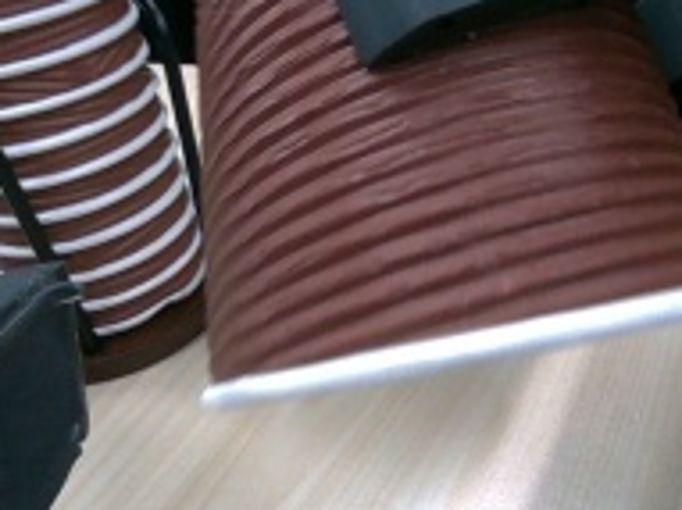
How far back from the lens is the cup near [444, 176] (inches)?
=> It's roughly 3.3 in from the lens.
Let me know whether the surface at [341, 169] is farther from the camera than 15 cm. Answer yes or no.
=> No
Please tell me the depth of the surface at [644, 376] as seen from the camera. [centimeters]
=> About 26.8 cm.
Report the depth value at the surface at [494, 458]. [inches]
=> It's roughly 10.0 in from the lens.
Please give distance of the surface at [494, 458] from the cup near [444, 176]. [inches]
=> I get 7.4 in.
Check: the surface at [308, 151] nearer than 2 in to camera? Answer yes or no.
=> No
